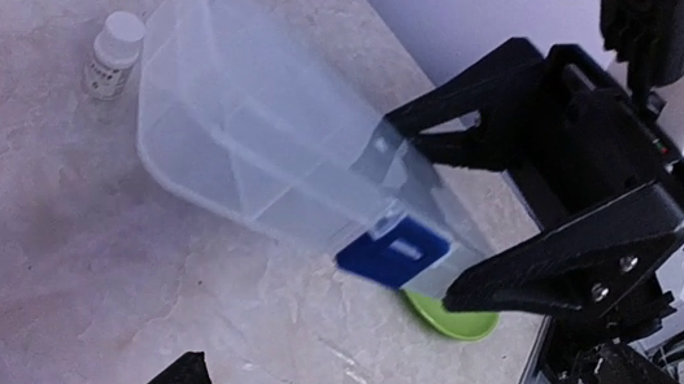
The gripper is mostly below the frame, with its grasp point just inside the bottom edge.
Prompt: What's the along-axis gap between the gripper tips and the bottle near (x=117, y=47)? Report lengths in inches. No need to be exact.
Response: That'd be 8 in.

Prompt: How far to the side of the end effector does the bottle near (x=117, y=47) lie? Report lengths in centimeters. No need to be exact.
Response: About 18 cm to the left, I think.

